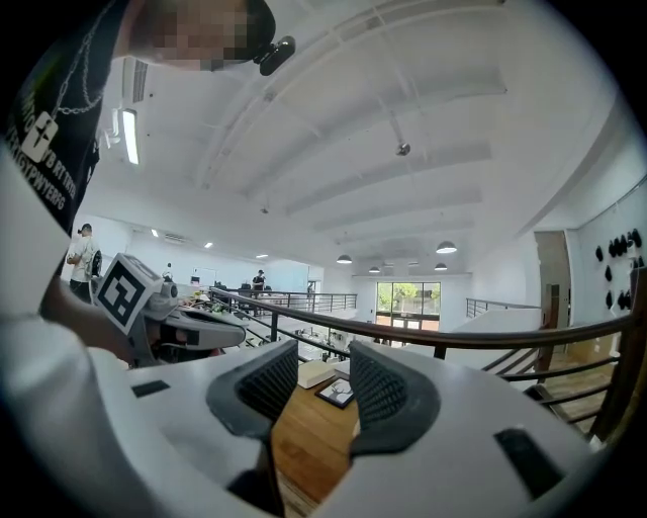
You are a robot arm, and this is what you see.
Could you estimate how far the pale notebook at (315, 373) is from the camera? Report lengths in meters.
0.67 m
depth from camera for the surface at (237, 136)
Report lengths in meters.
1.80 m
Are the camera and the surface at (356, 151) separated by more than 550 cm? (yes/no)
no
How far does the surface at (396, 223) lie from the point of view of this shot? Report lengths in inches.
192 in
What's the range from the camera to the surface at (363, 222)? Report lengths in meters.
4.89 m
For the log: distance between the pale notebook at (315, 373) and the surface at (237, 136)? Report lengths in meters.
3.10 m
